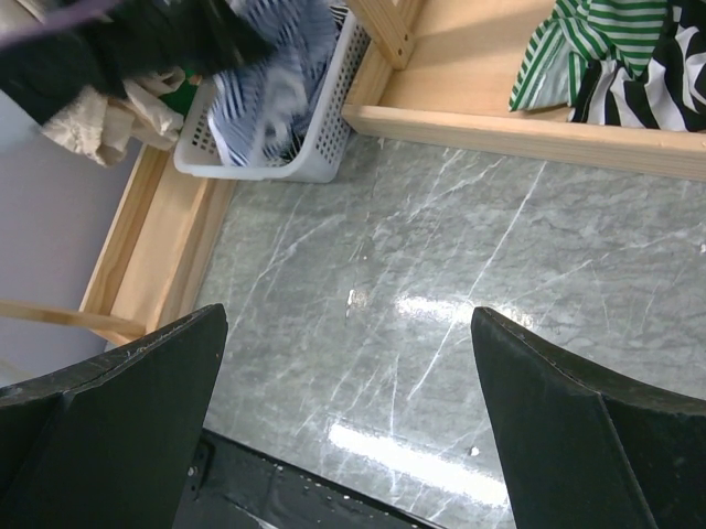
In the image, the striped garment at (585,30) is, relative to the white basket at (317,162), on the right.
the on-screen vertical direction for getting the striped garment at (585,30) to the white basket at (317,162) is down
